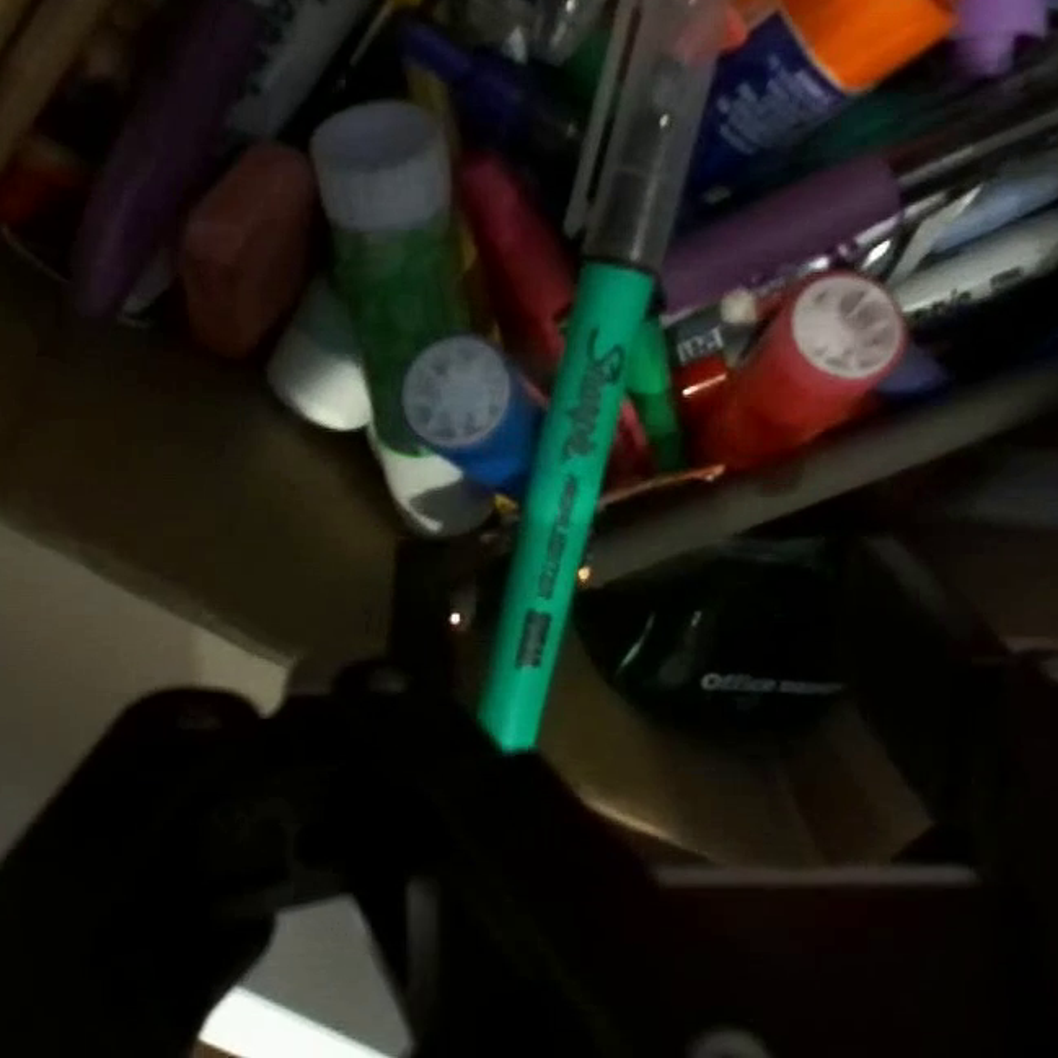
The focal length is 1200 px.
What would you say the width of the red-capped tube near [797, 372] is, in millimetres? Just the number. 20
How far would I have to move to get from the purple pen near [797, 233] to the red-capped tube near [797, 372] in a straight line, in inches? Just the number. 0.8
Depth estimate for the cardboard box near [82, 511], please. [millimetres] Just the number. 156
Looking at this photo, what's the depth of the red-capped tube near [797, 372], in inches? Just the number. 7.3
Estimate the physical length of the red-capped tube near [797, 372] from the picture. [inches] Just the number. 1.5
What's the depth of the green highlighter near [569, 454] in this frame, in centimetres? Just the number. 17.3
